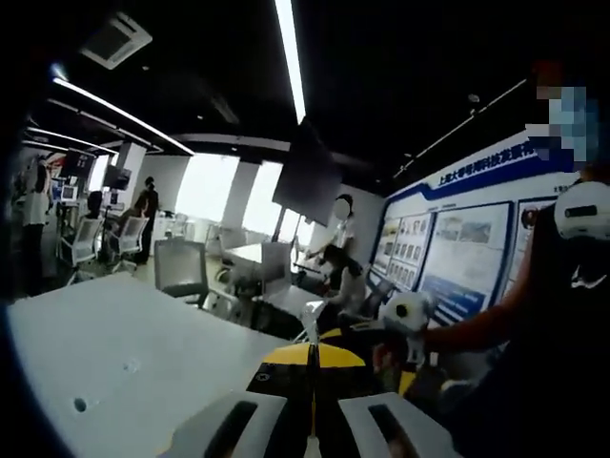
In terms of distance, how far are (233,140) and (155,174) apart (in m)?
3.026

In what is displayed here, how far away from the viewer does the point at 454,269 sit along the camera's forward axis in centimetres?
157.3

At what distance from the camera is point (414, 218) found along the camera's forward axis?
2683 millimetres

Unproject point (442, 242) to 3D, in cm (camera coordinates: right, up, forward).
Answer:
(137.4, 8.1, 186.9)

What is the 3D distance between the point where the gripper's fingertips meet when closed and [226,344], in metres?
0.626

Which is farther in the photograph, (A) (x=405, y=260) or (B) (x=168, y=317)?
(A) (x=405, y=260)

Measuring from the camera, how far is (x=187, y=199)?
14.115 feet

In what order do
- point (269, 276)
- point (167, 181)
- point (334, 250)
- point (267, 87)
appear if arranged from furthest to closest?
point (167, 181), point (267, 87), point (334, 250), point (269, 276)

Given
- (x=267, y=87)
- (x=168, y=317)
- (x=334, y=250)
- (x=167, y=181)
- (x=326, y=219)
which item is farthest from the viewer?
(x=167, y=181)

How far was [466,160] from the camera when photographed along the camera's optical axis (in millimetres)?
1586

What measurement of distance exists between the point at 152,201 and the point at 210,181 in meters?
2.338

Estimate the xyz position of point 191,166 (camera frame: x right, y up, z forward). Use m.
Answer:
(-3.312, 2.231, 4.279)

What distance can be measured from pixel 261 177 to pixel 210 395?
4.644m

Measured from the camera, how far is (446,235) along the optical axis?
1.819 metres

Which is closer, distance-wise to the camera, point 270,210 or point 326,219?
point 326,219

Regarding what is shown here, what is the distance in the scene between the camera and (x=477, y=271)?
1259mm

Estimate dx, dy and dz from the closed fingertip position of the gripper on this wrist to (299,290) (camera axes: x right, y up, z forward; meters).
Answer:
(-0.086, -0.175, 0.991)

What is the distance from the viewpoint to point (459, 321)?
1285mm

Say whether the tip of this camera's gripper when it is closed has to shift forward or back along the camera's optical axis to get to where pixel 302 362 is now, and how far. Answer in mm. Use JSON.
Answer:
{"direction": "back", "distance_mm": 40}

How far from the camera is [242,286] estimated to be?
219.6cm

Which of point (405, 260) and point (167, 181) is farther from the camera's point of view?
point (167, 181)

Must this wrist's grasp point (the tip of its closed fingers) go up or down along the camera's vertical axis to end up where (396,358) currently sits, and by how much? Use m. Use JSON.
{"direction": "down", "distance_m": 0.136}

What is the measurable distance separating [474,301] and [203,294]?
209.1 centimetres

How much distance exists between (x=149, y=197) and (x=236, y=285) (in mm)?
1981

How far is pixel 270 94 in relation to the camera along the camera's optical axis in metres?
2.209

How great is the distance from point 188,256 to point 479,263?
7.341 ft

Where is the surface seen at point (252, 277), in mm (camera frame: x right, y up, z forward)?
(-698, -295, 2132)
